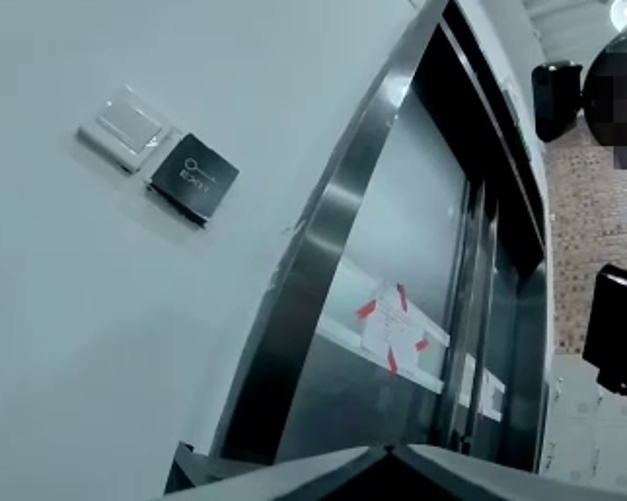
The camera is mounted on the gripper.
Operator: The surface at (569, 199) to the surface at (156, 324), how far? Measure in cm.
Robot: Looks like 386.3 cm.
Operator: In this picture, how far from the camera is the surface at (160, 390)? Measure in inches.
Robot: Its depth is about 12.2 in.
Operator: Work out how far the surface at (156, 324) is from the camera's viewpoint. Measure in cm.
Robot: About 33.1 cm from the camera.
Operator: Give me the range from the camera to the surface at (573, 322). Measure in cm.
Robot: 186.7 cm.
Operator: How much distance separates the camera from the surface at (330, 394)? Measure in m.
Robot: Close to 0.672 m.
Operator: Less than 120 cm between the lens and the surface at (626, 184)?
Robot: No
